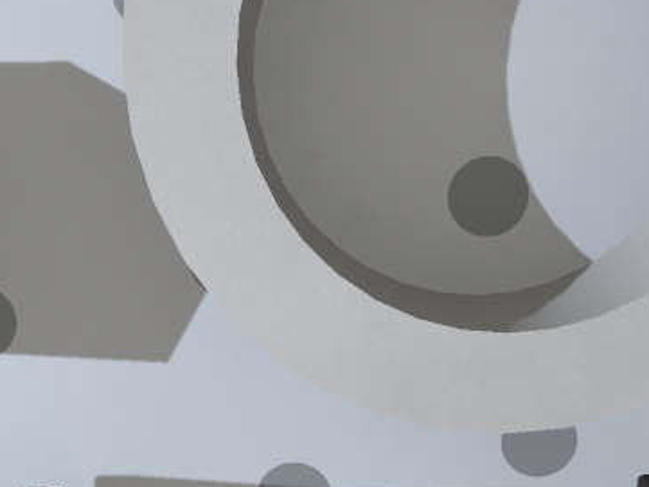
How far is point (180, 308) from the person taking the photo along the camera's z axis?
13.8cm

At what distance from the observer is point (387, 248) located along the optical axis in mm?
136

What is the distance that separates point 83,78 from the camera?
0.431ft

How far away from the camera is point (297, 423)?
141 mm

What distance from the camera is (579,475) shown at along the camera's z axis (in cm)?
14.3

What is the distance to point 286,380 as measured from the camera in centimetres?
14.0

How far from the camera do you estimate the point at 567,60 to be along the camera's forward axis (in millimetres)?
130
